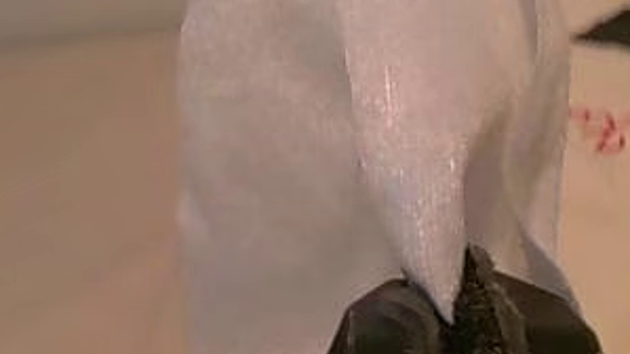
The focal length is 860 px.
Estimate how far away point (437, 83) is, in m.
0.10
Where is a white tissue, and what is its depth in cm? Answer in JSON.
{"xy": [376, 74], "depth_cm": 10.2}
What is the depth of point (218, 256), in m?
0.13
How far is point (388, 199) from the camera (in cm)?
9.4
